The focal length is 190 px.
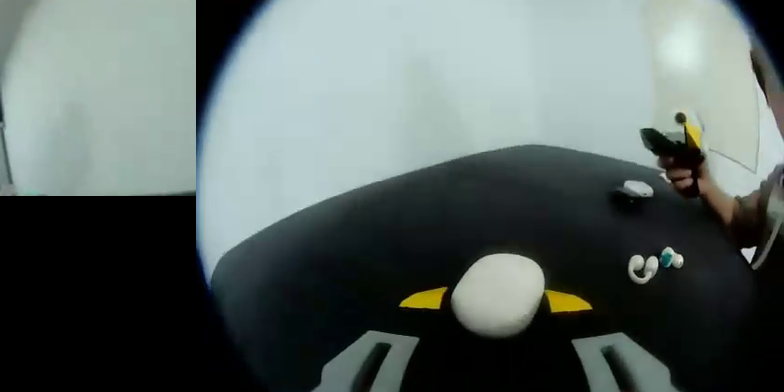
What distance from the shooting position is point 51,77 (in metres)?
1.18

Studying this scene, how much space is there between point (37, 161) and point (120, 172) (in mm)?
951

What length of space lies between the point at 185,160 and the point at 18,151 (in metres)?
1.81

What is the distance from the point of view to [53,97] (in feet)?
3.80

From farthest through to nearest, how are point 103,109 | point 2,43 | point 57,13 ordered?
point 2,43, point 57,13, point 103,109

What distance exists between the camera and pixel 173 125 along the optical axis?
1.783 ft

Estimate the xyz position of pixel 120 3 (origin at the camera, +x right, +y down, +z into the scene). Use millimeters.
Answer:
(100, -389, 696)

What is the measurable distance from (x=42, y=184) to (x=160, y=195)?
113.4 cm

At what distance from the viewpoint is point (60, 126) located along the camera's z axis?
1088 mm

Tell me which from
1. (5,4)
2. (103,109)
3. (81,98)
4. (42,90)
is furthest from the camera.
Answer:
(5,4)

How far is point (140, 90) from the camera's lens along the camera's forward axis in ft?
2.13

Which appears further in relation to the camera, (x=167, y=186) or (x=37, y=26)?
(x=37, y=26)

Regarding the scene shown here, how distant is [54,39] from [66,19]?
17.2 centimetres

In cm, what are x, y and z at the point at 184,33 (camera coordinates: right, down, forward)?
(25.6, -20.0, 49.9)

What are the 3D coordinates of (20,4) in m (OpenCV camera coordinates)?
(-0.723, -0.958, 1.593)

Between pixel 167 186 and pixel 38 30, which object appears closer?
pixel 167 186

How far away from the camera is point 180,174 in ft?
1.68

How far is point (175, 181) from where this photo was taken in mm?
519

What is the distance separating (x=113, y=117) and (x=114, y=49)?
273 mm

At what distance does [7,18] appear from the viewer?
1661 mm

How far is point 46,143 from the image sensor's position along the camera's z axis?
4.113 feet

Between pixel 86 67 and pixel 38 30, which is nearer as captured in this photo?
pixel 86 67

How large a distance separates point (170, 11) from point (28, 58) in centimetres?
127.6
